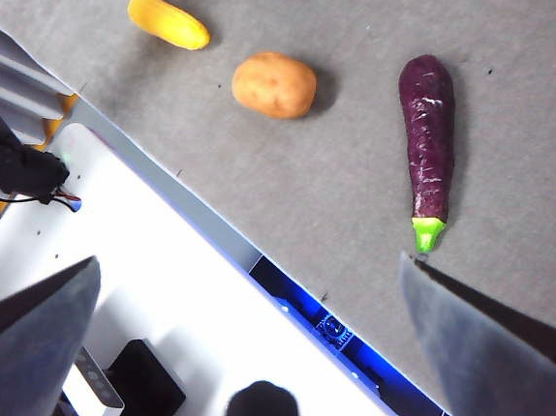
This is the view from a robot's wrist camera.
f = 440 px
### Determine the left-right offset of the eggplant from the fingertips. Give it in cm.
right 14.2

### How far forward along the approach axis does the eggplant sit relative to the gripper's fingertips? Give it in cm. Just the number.
23.3

